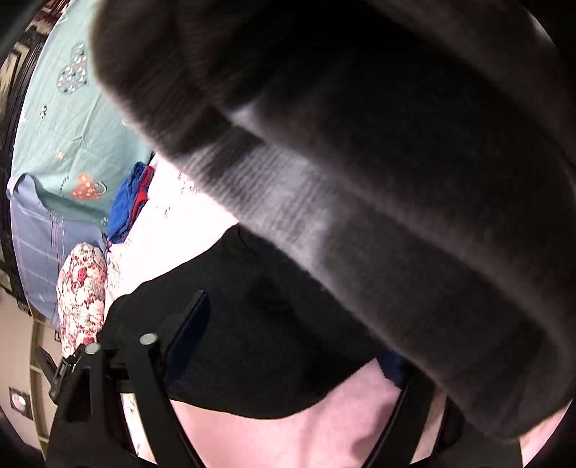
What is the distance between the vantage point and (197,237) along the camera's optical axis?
27.9cm

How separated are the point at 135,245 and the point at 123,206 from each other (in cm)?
14.9

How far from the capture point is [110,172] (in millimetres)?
554

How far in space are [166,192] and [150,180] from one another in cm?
14.8

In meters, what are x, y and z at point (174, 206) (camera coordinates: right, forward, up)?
(-0.207, 0.376, 0.053)

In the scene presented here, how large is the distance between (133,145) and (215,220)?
52.8cm

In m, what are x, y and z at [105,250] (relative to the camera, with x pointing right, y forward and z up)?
(-0.705, 0.656, -0.061)

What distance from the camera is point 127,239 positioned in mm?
502

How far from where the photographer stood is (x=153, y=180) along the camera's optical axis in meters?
0.487

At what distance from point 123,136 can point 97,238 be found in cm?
43.5

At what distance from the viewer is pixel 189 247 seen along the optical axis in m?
0.283

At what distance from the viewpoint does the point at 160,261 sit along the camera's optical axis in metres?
0.340

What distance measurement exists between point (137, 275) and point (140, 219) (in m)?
0.151

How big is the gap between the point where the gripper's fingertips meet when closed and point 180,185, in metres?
0.357

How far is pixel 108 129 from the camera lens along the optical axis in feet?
1.465

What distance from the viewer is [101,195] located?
0.603 m

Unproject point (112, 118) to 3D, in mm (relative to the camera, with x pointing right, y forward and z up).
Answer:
(-506, 431, 340)

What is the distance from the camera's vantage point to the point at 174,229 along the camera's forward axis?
13.54 inches

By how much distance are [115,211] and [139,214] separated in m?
0.123
